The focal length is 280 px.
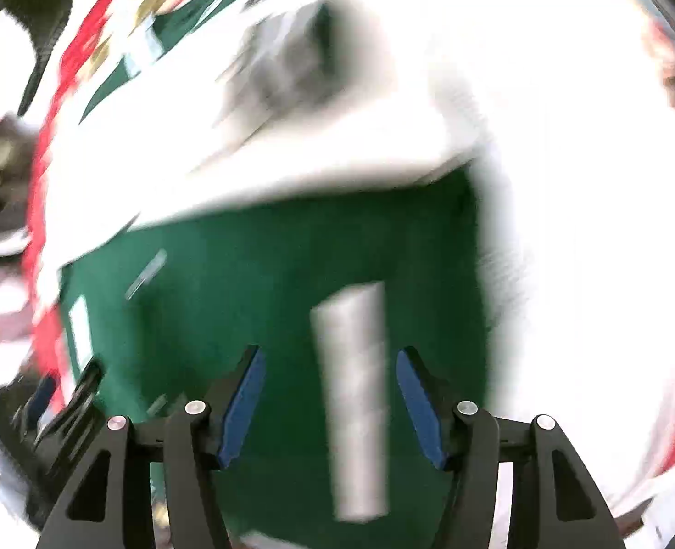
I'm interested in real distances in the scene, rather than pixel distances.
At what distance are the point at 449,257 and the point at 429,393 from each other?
7.9 centimetres

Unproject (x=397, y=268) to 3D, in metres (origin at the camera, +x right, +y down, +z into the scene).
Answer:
(0.032, -0.003, 0.149)

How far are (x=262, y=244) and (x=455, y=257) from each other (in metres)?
0.11

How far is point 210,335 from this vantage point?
175 millimetres

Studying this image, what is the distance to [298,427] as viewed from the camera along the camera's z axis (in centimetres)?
17.0

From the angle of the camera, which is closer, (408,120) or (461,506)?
(461,506)

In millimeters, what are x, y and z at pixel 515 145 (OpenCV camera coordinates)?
(93, -68, 115)

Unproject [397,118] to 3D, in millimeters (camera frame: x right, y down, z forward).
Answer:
(33, -87, 139)

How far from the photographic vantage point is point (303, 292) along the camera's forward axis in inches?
6.53

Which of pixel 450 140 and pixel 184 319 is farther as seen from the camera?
pixel 184 319

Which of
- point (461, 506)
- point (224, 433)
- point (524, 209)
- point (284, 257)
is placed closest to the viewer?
point (461, 506)

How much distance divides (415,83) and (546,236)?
4.40 inches

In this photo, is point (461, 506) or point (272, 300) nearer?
point (461, 506)

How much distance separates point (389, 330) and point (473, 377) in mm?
56

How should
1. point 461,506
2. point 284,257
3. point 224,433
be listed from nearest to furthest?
1. point 461,506
2. point 224,433
3. point 284,257

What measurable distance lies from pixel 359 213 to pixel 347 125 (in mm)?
54

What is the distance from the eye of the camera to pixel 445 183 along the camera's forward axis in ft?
0.45

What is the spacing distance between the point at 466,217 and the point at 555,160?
0.06m

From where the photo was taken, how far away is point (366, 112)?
0.472 feet

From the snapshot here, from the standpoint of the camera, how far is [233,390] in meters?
0.08

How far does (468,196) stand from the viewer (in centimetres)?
13.2

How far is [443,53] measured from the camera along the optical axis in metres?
0.12

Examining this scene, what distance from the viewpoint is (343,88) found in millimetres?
145
